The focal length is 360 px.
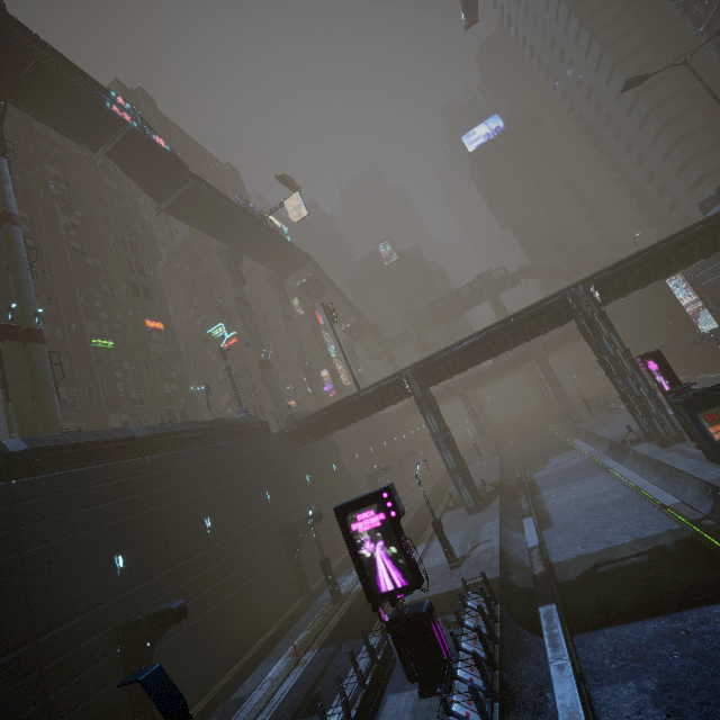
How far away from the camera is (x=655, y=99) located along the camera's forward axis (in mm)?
49906

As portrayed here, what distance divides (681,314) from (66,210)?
65.8m

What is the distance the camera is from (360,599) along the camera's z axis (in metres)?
20.6

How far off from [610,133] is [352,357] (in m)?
59.2

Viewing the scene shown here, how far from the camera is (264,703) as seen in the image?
1434 centimetres

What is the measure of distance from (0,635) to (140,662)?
4998mm

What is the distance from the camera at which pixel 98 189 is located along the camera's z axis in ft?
135

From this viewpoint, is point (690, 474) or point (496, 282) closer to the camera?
point (690, 474)

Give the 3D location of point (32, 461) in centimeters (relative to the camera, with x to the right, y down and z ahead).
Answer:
(-1439, 447, 1580)

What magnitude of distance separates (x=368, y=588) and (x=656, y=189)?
240 ft

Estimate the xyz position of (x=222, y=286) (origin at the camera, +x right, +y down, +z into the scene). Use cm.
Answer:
(-2178, -1165, 5691)

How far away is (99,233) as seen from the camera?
39.9 metres

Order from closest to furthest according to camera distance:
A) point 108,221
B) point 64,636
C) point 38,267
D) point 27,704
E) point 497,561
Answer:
point 27,704 → point 64,636 → point 497,561 → point 38,267 → point 108,221

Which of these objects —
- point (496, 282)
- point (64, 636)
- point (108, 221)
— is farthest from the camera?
point (496, 282)

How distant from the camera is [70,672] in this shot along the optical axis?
13492 mm

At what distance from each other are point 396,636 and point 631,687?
6407 millimetres

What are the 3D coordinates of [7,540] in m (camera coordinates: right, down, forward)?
(-13.36, 6.84, 13.64)

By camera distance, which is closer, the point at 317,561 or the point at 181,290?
the point at 317,561

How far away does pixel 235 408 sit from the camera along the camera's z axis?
47219mm

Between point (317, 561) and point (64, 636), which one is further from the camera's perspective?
point (317, 561)

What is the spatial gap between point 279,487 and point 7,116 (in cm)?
4606

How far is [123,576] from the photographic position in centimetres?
1662

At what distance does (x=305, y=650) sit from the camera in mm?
17297
